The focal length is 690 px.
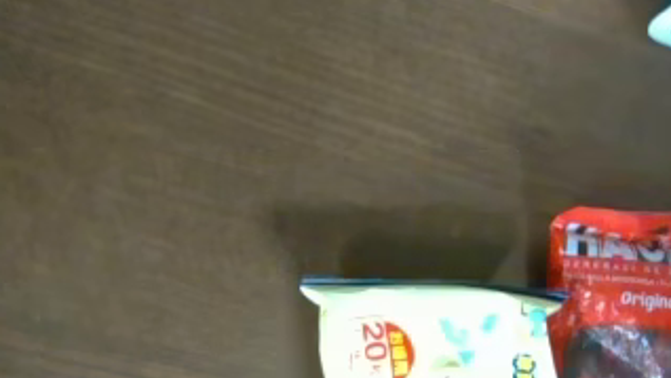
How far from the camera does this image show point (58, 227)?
354mm

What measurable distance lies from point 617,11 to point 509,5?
64 mm

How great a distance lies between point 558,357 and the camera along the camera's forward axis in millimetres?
364

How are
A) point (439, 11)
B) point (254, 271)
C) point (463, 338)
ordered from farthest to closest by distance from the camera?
point (439, 11)
point (254, 271)
point (463, 338)

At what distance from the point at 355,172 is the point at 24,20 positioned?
0.637ft

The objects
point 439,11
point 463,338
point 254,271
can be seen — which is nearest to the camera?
point 463,338

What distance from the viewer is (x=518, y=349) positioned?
13.63 inches

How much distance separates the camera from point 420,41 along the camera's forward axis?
1.298ft

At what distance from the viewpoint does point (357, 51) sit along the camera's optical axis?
0.389m

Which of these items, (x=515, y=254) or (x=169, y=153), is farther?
(x=515, y=254)

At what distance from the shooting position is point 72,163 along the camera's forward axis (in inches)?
14.08

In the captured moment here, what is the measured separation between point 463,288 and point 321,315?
0.236ft

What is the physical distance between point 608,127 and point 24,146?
0.325 m

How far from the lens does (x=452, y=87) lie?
0.397 metres

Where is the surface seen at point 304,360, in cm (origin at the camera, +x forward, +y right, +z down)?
(37.1, -1.7, 9.4)

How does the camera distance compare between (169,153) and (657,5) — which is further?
(657,5)

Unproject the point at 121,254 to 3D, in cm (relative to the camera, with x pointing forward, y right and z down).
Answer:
(35.8, -11.5, 3.5)

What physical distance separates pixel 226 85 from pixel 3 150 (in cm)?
12.4

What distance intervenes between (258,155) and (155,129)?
0.057 m

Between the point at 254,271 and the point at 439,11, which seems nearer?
the point at 254,271

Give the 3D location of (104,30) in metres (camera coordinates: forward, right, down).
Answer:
(0.366, -0.124, -0.084)

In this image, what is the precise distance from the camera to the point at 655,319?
0.365m

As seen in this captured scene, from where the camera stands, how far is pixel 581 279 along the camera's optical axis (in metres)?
0.368
